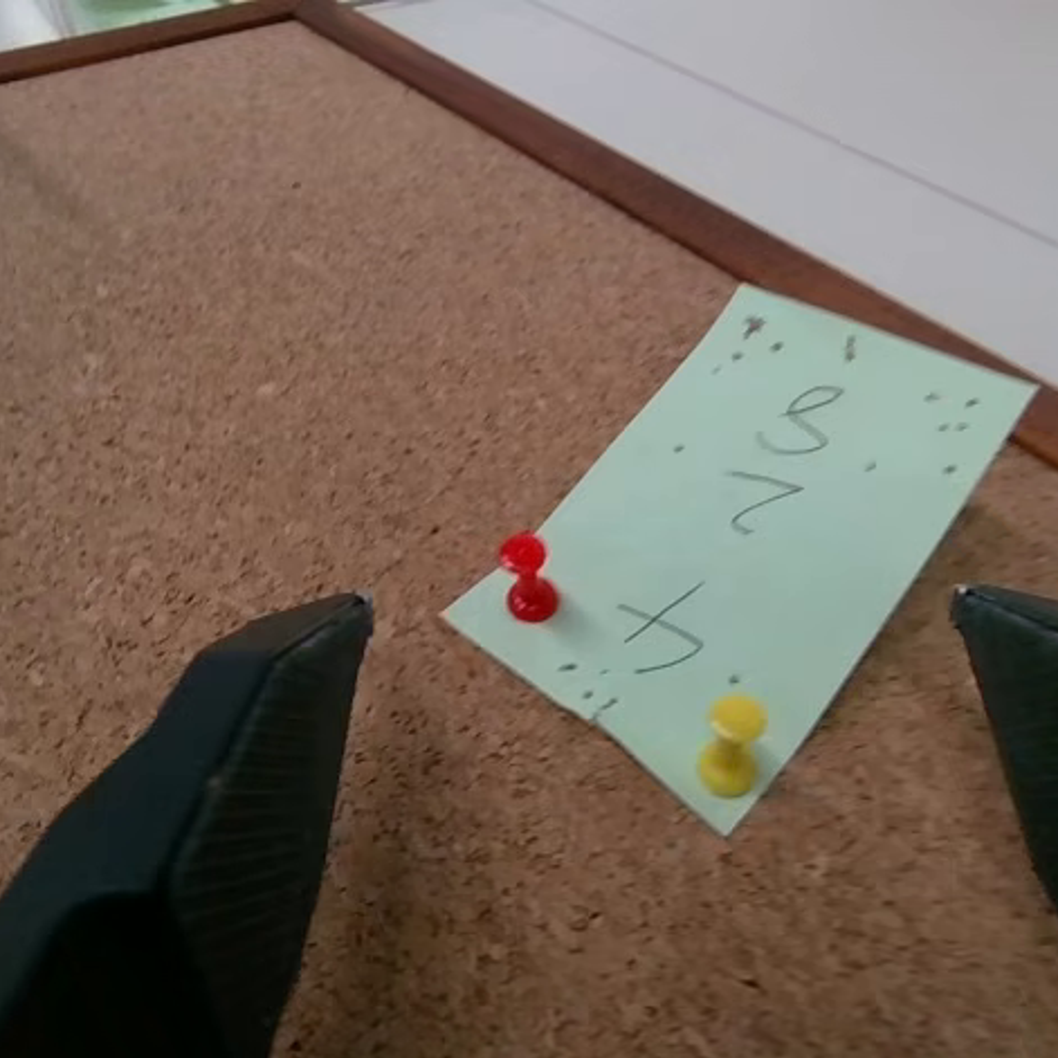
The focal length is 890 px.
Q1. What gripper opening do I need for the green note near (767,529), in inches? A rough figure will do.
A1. 2

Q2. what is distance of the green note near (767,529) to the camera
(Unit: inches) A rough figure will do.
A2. 5

